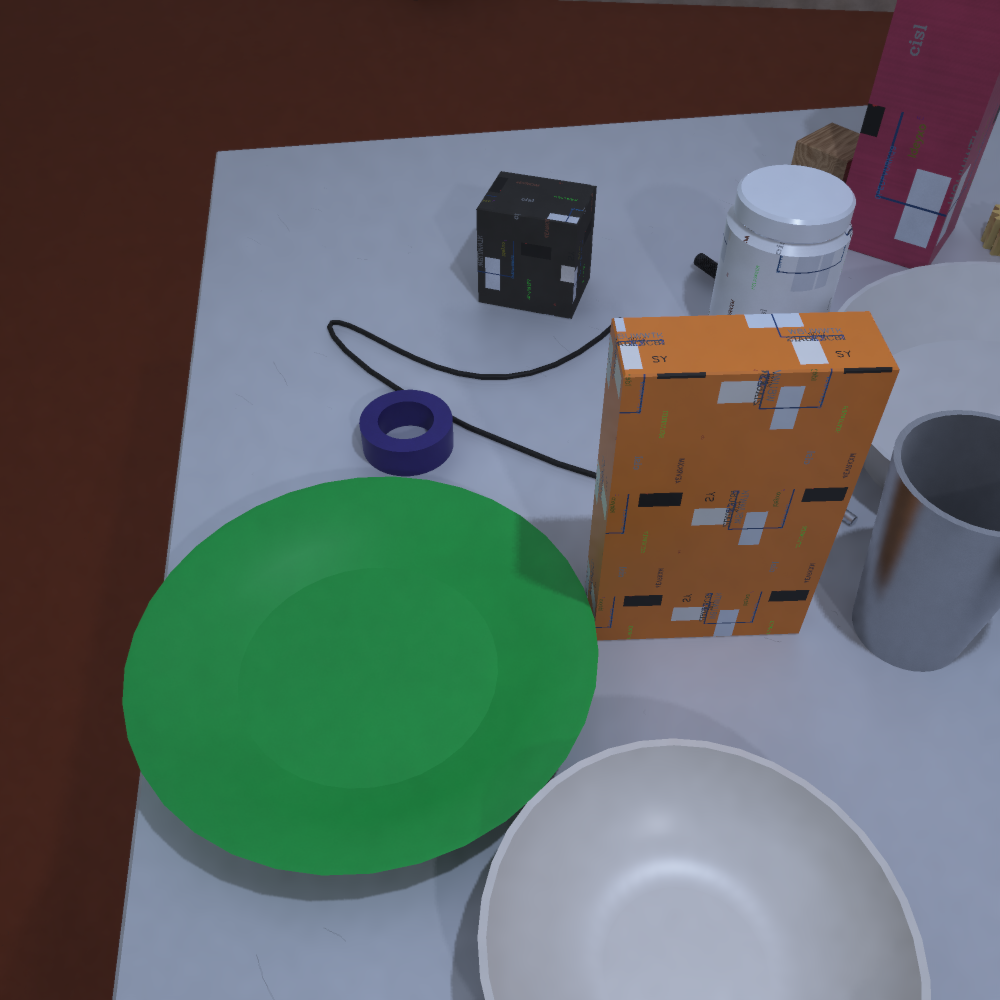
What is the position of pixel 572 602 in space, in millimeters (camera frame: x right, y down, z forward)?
(34, 48, 449)

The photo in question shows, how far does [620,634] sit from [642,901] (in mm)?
125

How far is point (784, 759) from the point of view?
0.418m

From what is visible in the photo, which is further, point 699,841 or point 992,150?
point 992,150

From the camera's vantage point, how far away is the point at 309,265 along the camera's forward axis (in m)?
0.684

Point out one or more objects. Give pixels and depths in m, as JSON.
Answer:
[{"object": "cup", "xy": [932, 551], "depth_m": 0.385}, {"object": "plate", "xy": [360, 675], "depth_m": 0.443}]

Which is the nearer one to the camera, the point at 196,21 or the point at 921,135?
the point at 921,135

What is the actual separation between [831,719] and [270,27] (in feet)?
9.455

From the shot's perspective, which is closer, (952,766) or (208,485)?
(952,766)

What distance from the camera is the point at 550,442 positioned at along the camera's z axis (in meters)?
0.557

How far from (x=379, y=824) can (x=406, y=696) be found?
66 mm

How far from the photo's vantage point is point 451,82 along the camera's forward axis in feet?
8.237

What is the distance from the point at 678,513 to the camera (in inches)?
15.58

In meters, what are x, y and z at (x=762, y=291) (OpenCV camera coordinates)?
(0.152, -0.121, 0.552)

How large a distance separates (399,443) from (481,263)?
16.5cm

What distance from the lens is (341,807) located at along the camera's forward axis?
395mm

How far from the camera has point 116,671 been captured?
4.148 feet

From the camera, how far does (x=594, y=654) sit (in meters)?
0.426
